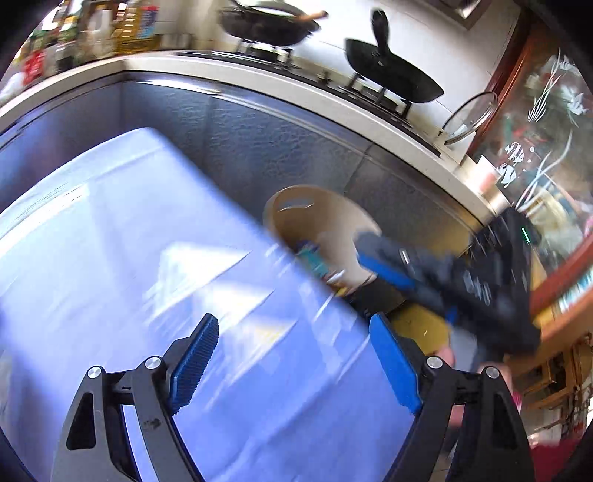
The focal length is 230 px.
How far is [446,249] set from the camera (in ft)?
1.67

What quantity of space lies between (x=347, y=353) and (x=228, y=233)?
0.567 feet

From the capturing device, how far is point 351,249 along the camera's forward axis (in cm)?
45.3

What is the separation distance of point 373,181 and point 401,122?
8.90 inches

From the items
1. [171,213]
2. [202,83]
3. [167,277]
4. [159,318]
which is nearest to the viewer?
[159,318]

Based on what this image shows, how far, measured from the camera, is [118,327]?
0.14 meters

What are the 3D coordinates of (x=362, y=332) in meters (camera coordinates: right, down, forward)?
(0.072, 0.080, 0.219)

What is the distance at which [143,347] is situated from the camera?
0.469ft

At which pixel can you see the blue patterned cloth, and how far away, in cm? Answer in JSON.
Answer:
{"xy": [155, 281], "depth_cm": 17.8}

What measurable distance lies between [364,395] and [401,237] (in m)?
0.45

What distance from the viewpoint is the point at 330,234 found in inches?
18.84

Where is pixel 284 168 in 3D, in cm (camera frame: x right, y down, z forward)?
(-2.1, -20.5, 51.0)

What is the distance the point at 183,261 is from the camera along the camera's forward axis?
200mm

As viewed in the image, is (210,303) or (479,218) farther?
(479,218)

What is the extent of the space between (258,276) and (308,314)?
6.0cm

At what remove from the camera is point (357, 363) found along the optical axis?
0.20m

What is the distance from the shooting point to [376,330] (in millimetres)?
104

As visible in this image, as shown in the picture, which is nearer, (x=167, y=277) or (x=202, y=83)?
(x=167, y=277)
